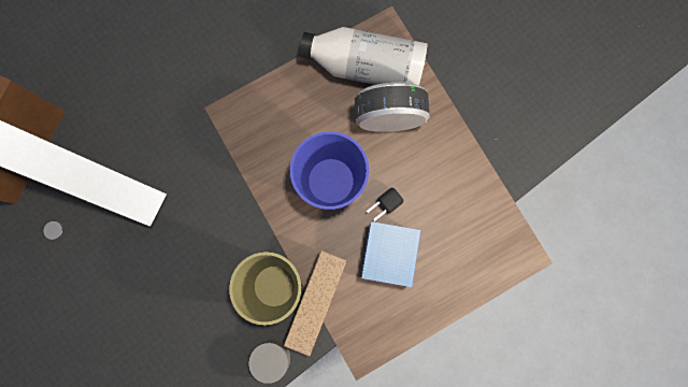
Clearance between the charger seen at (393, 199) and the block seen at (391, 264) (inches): 0.2 inches
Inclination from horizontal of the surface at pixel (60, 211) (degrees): 0°
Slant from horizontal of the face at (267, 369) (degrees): 0°
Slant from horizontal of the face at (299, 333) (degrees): 0°
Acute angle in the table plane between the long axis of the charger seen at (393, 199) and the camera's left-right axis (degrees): 38°
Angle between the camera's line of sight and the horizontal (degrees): 82°
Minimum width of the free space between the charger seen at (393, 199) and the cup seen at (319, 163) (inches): 1.0 inches
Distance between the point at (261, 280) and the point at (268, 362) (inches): 3.7 inches
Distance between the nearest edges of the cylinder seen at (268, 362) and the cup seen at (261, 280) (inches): 1.2 inches
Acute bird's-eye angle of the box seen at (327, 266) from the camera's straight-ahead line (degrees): 20°
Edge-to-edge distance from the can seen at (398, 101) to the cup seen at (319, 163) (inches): 1.2 inches
